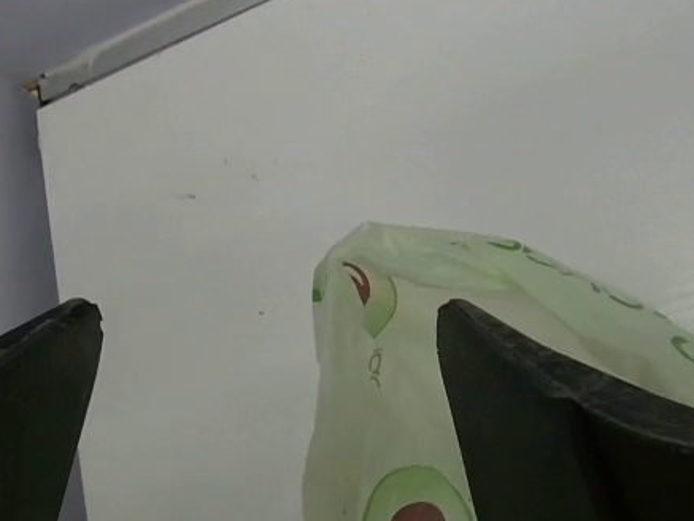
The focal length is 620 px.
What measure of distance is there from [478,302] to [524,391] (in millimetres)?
296

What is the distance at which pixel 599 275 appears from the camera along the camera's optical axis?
38.1 cm

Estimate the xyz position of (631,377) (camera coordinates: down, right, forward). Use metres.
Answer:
(0.063, 0.153, 0.352)

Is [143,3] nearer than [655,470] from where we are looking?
No

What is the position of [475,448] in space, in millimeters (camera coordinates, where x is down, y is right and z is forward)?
(36, 24, 123)

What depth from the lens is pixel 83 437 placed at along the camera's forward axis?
1.499ft

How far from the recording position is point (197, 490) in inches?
16.66

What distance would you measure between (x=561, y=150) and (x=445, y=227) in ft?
0.285

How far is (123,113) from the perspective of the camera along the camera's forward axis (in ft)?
1.683

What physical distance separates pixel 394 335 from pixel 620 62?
0.225 meters

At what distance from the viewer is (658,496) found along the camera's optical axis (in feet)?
0.211

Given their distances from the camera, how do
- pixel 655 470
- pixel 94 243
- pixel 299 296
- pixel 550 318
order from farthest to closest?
pixel 94 243 → pixel 299 296 → pixel 550 318 → pixel 655 470

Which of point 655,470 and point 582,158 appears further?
point 582,158

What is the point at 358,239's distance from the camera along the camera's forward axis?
42.8 cm

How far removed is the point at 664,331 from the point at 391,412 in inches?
6.34

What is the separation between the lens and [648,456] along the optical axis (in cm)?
6.6

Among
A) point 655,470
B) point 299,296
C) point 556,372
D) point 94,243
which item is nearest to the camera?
point 655,470

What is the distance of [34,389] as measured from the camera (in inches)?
4.27

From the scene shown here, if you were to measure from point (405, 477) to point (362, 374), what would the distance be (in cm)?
6.6

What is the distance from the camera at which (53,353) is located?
0.386 ft

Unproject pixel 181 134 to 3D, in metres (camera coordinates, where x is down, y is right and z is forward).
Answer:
(-0.102, -0.134, 0.491)

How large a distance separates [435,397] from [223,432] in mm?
150

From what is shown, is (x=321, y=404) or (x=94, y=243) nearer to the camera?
(x=321, y=404)
